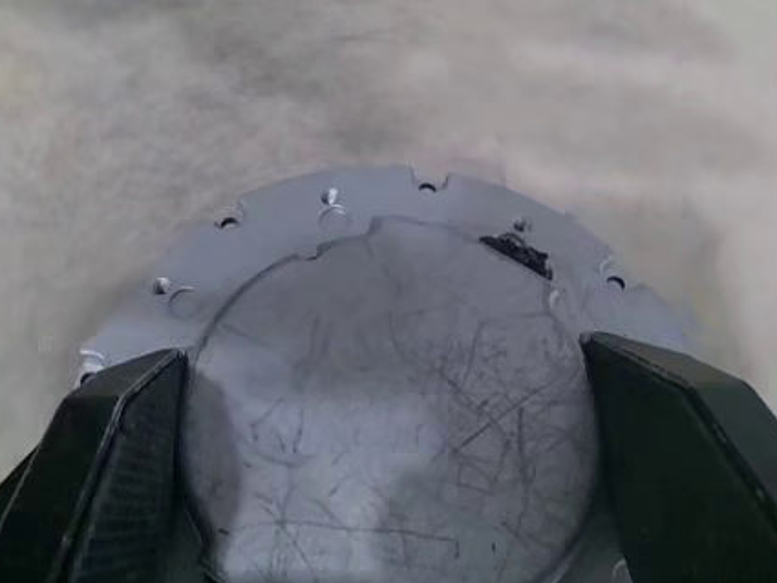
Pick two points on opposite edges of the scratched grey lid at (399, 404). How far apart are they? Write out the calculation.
Physical size: about 7.4 cm
Endpoints: (200, 226), (571, 557)
Apparent size = sqrt((571 - 200)^2 + (557 - 226)^2) = 497 px
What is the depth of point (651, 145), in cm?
16.7
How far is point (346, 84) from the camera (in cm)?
17.3
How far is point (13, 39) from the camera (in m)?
0.175
